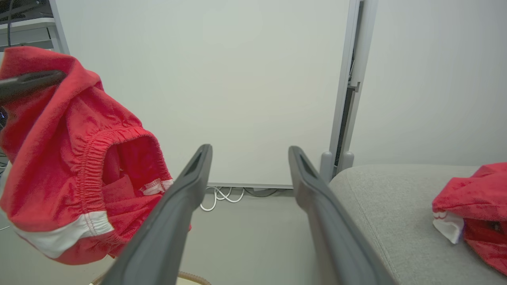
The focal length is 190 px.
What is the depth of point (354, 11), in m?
0.551
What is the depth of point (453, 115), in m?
0.640
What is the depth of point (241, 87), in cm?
67.0
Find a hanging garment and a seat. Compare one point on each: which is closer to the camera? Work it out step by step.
Hanging garment: pixel (60, 158), depth ~ 14.7 cm
Seat: pixel (380, 206), depth ~ 32.9 cm
Compare the depths: 14.7 < 32.9
Closer: hanging garment
